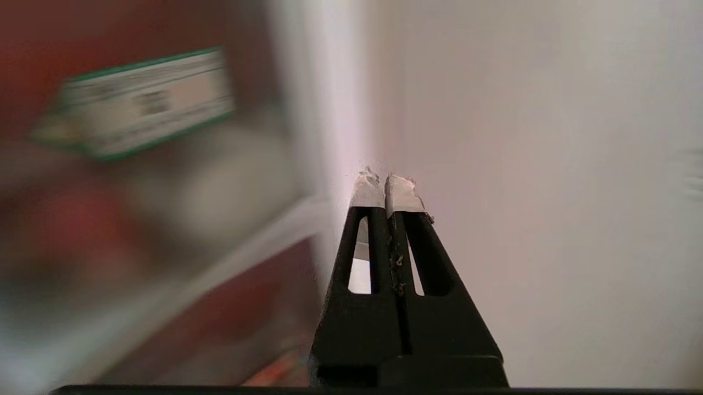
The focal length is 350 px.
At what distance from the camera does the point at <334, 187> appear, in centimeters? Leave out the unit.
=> 78.2
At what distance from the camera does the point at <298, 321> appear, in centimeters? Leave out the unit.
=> 91.6
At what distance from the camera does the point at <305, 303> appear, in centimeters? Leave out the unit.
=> 90.9
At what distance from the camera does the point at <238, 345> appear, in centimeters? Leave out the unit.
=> 81.5
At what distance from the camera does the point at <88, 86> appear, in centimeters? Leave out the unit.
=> 39.2
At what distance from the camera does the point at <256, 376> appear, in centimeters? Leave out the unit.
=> 87.5
